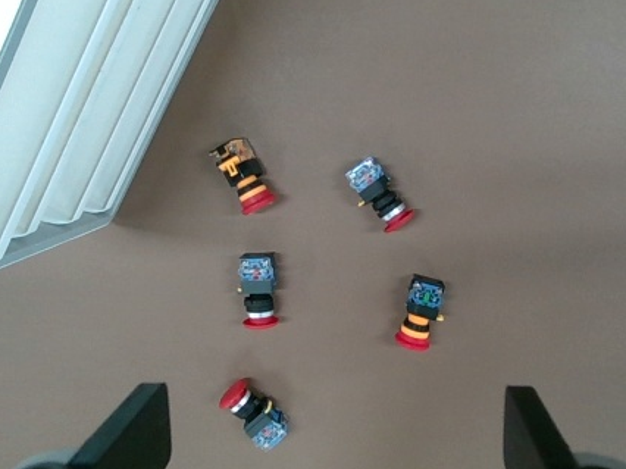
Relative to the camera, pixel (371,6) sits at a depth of 22 inches.
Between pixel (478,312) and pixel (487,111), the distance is 9 inches.
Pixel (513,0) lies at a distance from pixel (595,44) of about 4 inches.
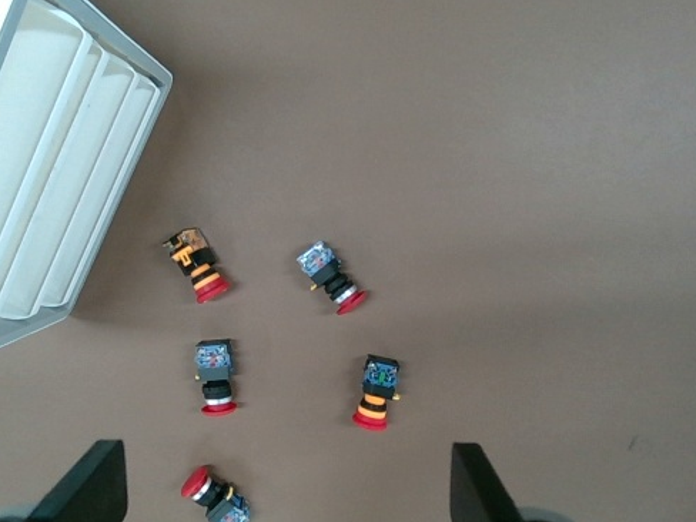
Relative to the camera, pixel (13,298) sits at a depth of 18 inches.
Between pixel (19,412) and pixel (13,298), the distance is 8 inches.
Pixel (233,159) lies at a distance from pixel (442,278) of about 10 inches.
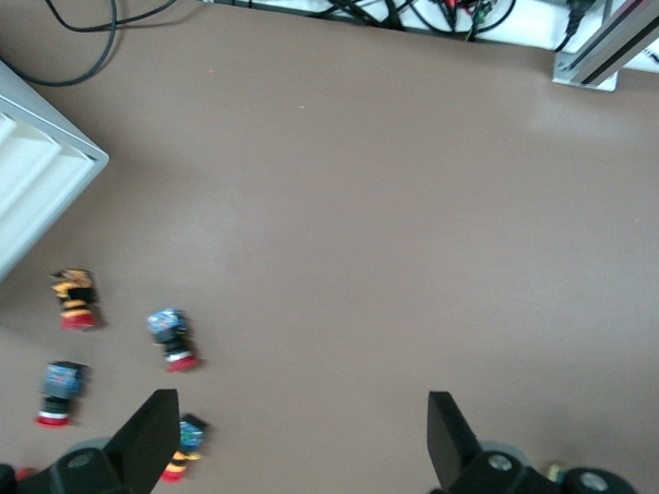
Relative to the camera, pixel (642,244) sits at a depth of 21 inches.
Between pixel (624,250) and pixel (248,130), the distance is 21 inches.
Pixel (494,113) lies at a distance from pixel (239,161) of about 14 inches.
